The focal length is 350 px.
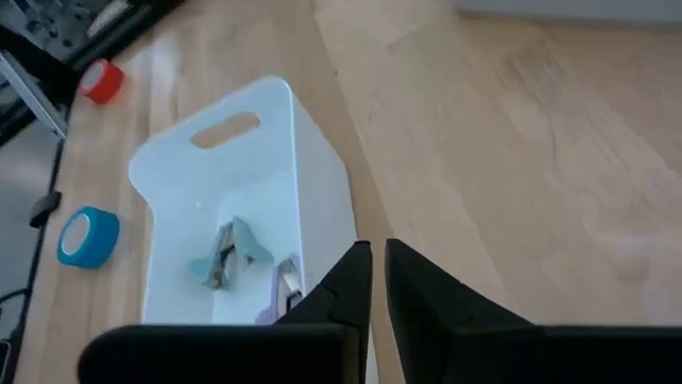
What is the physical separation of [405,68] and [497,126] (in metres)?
0.090

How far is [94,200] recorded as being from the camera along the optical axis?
416mm

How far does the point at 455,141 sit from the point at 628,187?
94 millimetres

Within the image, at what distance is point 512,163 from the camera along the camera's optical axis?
20.5 centimetres

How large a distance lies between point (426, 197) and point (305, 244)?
9.9cm

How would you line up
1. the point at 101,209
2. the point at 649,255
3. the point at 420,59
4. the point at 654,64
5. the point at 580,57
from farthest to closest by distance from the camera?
the point at 101,209 → the point at 420,59 → the point at 580,57 → the point at 654,64 → the point at 649,255

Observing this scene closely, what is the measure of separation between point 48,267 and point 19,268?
0.231 ft

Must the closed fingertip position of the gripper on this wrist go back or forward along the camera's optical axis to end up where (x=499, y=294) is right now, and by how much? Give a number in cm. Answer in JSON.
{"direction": "forward", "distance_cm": 7.4}

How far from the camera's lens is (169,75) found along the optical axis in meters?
0.448

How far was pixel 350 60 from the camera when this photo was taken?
302 millimetres

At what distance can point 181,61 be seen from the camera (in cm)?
44.7

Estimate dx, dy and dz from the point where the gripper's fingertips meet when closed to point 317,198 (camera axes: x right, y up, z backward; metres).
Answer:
(-0.024, 0.017, -0.076)

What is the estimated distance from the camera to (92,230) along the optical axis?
1.131ft

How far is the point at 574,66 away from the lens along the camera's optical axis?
0.209 metres

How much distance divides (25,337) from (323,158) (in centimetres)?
40.7

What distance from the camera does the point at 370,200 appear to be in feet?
0.791

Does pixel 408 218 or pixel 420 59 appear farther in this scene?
pixel 420 59

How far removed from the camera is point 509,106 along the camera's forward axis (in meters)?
0.220

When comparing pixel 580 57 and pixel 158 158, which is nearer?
pixel 580 57

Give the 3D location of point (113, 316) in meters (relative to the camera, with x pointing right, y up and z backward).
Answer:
(-0.213, -0.112, -0.319)

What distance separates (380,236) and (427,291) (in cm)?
15.7

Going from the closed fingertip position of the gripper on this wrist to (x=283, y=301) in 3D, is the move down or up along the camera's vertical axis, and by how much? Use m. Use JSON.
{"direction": "down", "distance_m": 0.050}

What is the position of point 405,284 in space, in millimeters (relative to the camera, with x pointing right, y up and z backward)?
(15, -20, -80)

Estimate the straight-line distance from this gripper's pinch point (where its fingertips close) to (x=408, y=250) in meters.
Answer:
0.015

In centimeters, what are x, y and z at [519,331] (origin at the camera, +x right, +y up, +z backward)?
(2.0, -1.5, -3.9)

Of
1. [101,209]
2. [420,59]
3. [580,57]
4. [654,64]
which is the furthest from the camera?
[101,209]

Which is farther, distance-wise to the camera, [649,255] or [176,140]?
[176,140]
